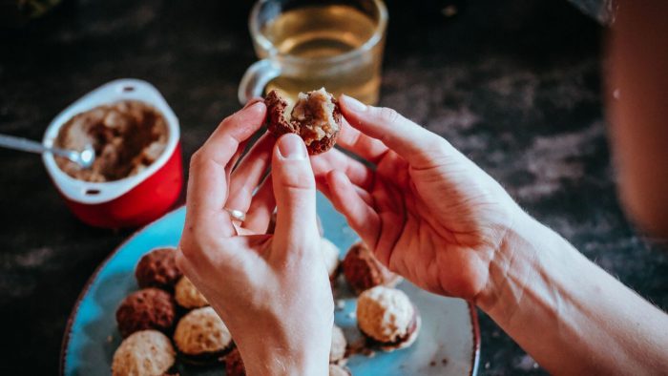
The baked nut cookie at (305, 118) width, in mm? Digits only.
41

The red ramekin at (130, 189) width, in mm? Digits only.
97

